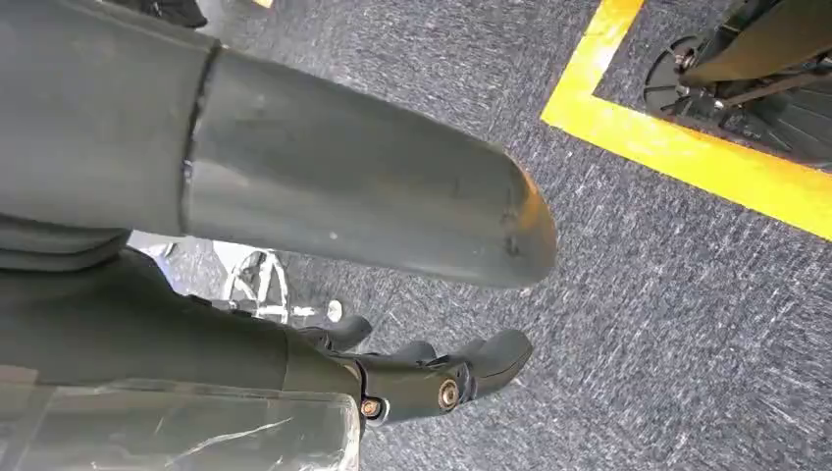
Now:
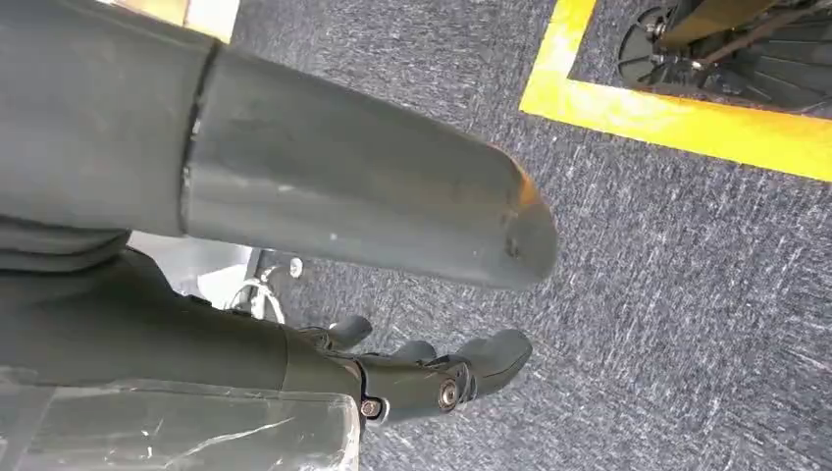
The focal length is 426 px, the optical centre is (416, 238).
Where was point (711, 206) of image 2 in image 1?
[712, 246]
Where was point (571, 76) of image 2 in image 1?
[596, 93]
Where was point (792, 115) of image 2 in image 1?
[808, 168]
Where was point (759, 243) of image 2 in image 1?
[753, 291]
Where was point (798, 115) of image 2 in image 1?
[814, 169]
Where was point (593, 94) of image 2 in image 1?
[615, 115]
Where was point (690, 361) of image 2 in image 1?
[665, 394]
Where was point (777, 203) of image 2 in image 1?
[777, 254]
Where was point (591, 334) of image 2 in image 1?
[575, 351]
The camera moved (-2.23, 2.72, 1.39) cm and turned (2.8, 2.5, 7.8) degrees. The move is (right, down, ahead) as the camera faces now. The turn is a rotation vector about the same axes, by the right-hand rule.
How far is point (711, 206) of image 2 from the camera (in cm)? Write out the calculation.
Same point in image 1: (712, 246)
Lens distortion: small
With the camera's turn undone = (712, 246) rotated by (-2.8, -2.5, -7.8) degrees = (685, 228)
Parallax in x = 685 - 711 = -26 px
Pixels from centre = 685 - 416 = 269 px
Depth = (focal length * move right - pixels from centre * move ahead) / parallax = (426 * (-2.23) - 269 * 1.39) / (-26) = (-949.98 - 373.91) / (-26) = -1323.89 / (-26) = 50.9 cm
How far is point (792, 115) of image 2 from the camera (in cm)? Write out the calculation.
Same point in image 1: (808, 168)
Lens distortion: small
With the camera's turn undone = (808, 168) rotated by (-2.8, -2.5, -7.8) degrees = (761, 143)
Parallax in x = 761 - 792 = -31 px
Pixels from centre = 761 - 416 = 345 px
Depth = (focal length * move right - pixels from centre * move ahead) / parallax = (426 * (-2.23) - 345 * 1.39) / (-31) = (-949.98 - 479.55) / (-31) = -1429.53 / (-31) = 46.1 cm
